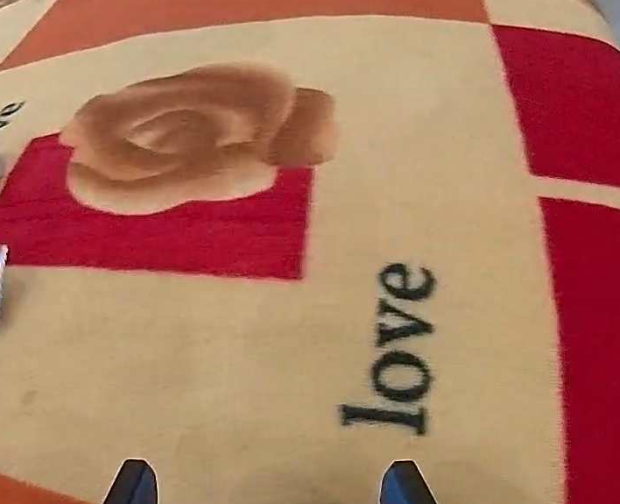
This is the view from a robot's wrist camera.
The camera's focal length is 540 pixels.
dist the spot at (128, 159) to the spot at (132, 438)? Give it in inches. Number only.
5.1
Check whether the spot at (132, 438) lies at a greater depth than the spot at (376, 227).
no
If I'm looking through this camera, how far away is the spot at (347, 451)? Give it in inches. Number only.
5.2
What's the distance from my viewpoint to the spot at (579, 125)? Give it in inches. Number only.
8.0
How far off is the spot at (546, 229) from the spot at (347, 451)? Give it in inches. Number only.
3.9
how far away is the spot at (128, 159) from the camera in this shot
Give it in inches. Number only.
8.9
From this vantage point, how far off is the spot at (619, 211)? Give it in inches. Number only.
6.7
